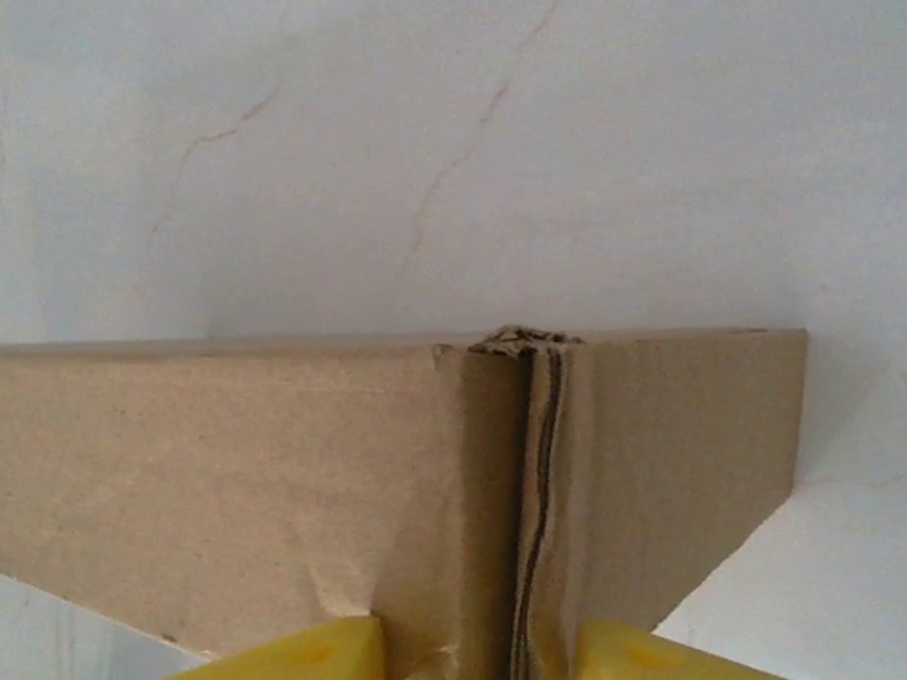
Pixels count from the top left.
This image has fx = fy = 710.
If the hand keeps moving straight where it points, how far until the fingertips are level with the box at <171, 472>? Use a full sentence. If it isn't there, say "not visible".
Measured along the approach axis, the fingertips are short of the box at <171, 472> by 2.8 cm.
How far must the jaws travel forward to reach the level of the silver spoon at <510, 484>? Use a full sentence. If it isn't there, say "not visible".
not visible
